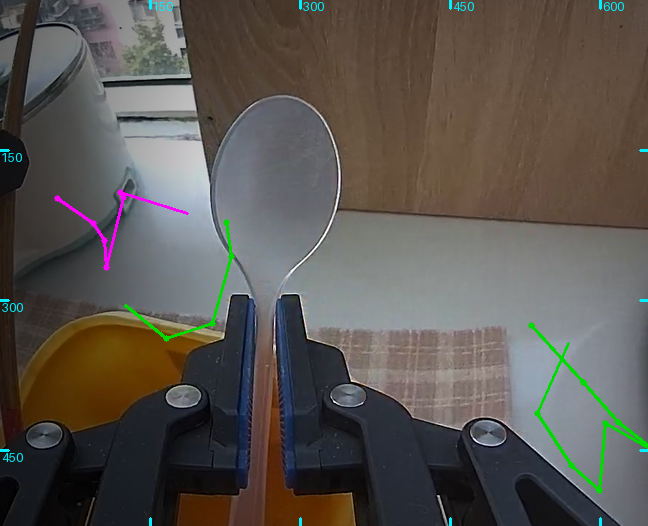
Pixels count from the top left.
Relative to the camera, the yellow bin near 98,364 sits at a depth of 7.2in.
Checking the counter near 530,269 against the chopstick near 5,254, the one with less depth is the chopstick.
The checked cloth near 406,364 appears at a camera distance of 12.0in.
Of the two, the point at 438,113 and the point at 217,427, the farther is the point at 438,113.
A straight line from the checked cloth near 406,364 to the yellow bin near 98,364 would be 7.9in long.
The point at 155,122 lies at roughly 17.4in from the camera.
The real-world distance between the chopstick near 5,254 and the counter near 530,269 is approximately 14.0in.
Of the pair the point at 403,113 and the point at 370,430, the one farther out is the point at 403,113.
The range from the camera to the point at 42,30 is 11.8in.
